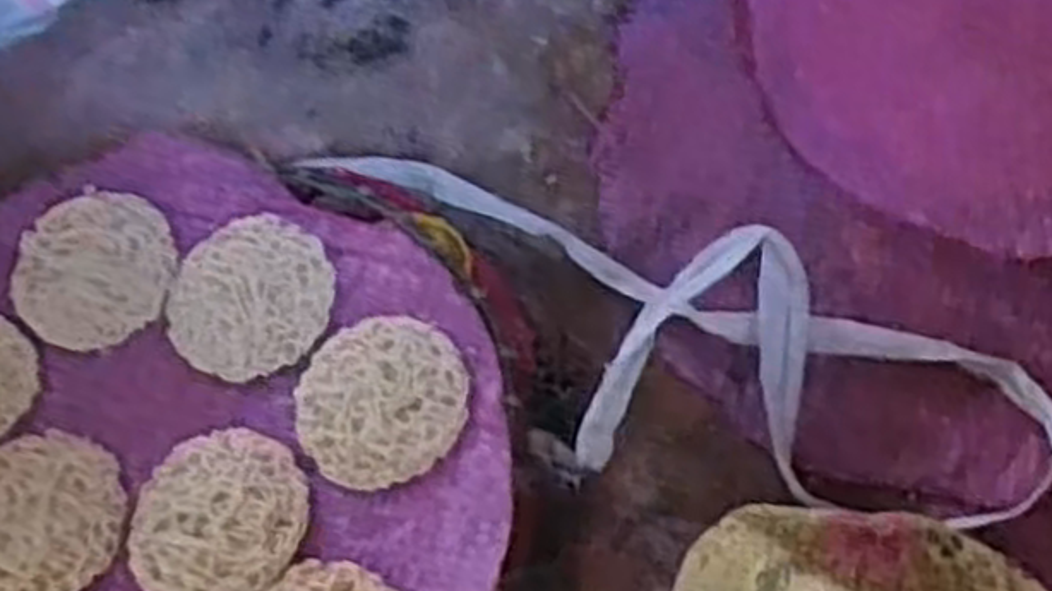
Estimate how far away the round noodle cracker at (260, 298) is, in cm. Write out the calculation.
Opposite edges: (167, 298), (334, 298)
True span: about 7.9 cm
Apparent span = 334 - 167 = 167 px
Focal length: about 1300 px
Depth = focal length * true span / apparent span = 1300 * 7.9 / 167 = 61.5 cm
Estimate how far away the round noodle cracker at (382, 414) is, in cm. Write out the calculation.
Opposite edges: (294, 403), (469, 403)
True span: about 7.9 cm
Apparent span = 469 - 294 = 175 px
Depth = focal length * true span / apparent span = 1300 * 7.9 / 175 = 58.7 cm
